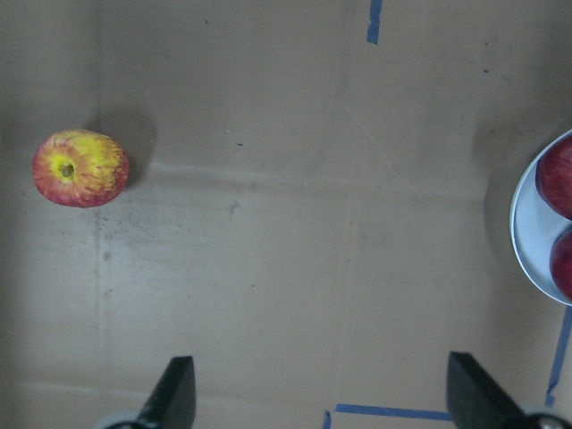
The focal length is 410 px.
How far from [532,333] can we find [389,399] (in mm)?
166

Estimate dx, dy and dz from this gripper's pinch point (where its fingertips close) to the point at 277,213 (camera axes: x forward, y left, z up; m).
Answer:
(0.249, 0.025, 0.059)

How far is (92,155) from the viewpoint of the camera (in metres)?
0.34

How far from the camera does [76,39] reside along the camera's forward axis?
377 millimetres

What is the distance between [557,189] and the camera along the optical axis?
0.35 metres

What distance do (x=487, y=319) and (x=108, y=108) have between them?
0.43 m

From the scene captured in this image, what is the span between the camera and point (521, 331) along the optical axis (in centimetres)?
43.3

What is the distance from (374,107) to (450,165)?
0.09 metres

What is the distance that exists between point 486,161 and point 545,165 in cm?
5.1

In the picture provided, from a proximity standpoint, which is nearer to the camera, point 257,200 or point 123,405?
point 257,200

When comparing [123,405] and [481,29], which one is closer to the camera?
[481,29]

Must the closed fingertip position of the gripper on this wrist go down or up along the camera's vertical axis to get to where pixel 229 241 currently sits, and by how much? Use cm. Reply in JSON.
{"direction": "up", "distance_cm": 3.0}

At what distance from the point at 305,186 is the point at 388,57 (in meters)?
0.14

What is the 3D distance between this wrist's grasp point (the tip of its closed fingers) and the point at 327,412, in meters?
0.33

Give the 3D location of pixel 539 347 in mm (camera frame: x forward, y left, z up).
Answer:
(437, -263, -144)

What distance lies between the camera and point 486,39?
37.9 cm

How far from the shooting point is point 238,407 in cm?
44.8

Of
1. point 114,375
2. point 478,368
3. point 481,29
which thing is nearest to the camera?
point 478,368

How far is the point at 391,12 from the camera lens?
0.38 meters

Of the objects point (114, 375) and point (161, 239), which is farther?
point (114, 375)

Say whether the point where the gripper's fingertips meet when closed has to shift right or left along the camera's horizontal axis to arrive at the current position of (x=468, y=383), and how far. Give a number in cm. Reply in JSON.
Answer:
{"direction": "right", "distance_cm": 4.4}

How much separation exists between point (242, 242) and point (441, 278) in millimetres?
205

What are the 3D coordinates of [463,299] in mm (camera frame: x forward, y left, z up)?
(426, -177, -91)

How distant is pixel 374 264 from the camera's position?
1.375 feet

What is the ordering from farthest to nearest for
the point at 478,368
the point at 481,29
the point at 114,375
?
the point at 114,375 > the point at 481,29 > the point at 478,368

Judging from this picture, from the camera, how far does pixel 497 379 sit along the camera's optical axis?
44.3 centimetres

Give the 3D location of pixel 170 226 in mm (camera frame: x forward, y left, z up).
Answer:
(410, 120, -15)
